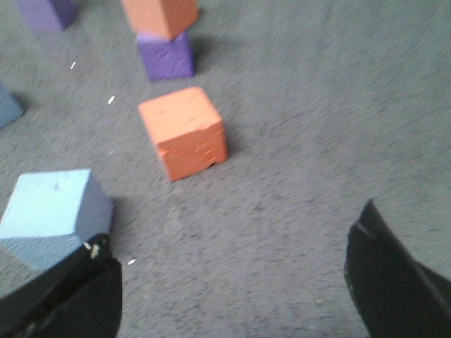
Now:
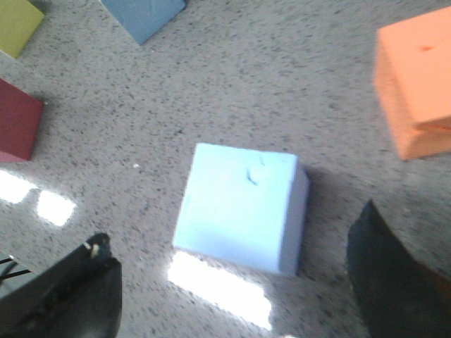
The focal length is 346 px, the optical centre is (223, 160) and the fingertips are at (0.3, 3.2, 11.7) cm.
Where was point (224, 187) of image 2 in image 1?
[38, 196]
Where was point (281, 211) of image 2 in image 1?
[77, 200]
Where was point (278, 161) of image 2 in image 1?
[78, 175]
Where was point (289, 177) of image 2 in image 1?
[84, 182]
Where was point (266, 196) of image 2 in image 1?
[67, 195]
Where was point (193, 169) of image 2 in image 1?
[15, 190]
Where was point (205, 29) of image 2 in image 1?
[39, 125]
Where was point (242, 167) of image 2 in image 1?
[52, 183]
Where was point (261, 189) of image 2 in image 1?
[63, 192]
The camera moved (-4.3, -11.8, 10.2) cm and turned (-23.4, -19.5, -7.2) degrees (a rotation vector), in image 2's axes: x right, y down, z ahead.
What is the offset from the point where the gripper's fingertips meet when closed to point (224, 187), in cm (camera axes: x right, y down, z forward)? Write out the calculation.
In image 1: (38, 196)
Lens distortion: small
Without the rotation = (38, 196) rotated by (23.4, 19.5, 7.2) degrees = (172, 39)
Disparity in y = 39 - 187 = -148 px
Pixels from centre = 39 - 160 = -121 px
Depth = (focal length * move down - pixels from centre * move ahead) / disparity = (346 * (-11.8) - (-121) * 10.2) / (-148) = (-4082.8 - (-1234.2)) / (-148) = -2848.6 / (-148) = 19.2 cm
Right of the camera = (x - centre x) * depth / focal length = (224 - 223) * 19.2 / 346 = 0.1 cm
Down from the camera = (y - centre y) * depth / focal length = (187 - 160) * 19.2 / 346 = 1.5 cm
From the fingertips = (right, down, depth) - fingertips = (0.1, 1.5, 19.2) - (0.3, 3.2, 11.7) = (-0.2, -1.7, 7.5) cm
Between the fingers? no
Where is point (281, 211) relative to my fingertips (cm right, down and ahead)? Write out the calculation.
In image 1: (77, 200)
Lens distortion: small
Without the rotation = (77, 200) rotated by (23.4, 19.5, 7.2) degrees = (206, 46)
Disparity in y = 46 - 211 = -165 px
Pixels from centre = 46 - 160 = -114 px
Depth = (focal length * move down - pixels from centre * move ahead) / disparity = (346 * (-11.8) - (-114) * 10.2) / (-165) = (-4082.8 - (-1162.8)) / (-165) = -2920 / (-165) = 17.7 cm
Right of the camera = (x - centre x) * depth / focal length = (281 - 223) * 17.7 / 346 = 3.0 cm
Down from the camera = (y - centre y) * depth / focal length = (211 - 160) * 17.7 / 346 = 2.6 cm
From the fingertips = (right, down, depth) - fingertips = (3.0, 2.6, 17.7) - (0.3, 3.2, 11.7) = (2.7, -0.6, 6.0) cm
Between the fingers? no
